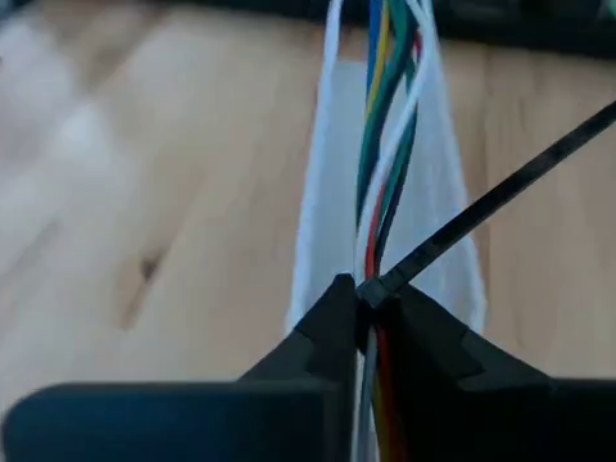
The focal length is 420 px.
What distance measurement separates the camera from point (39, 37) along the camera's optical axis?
0.280 metres

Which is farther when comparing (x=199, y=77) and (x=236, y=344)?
(x=199, y=77)

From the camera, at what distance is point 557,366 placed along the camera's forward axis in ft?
0.467

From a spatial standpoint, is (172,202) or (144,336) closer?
(144,336)

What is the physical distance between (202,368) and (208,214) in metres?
0.069

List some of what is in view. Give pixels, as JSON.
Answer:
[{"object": "black zip tie", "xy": [524, 173]}]

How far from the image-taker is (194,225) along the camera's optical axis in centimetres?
18.3

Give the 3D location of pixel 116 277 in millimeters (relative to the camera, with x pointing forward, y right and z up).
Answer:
(168, -75, -18)

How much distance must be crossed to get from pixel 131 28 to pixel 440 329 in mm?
300

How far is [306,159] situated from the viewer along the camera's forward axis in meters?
0.207

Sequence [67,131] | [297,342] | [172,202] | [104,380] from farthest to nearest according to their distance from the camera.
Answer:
[67,131] > [172,202] > [104,380] > [297,342]

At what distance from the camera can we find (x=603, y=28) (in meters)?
0.242

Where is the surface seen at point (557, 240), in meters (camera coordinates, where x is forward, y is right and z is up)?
(0.175, 0.108, -0.004)

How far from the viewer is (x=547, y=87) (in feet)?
0.796

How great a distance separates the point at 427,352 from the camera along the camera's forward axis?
68 millimetres

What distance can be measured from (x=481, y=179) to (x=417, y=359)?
149 millimetres

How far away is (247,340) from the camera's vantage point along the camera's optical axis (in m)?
0.151

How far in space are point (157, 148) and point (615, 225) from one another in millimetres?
220
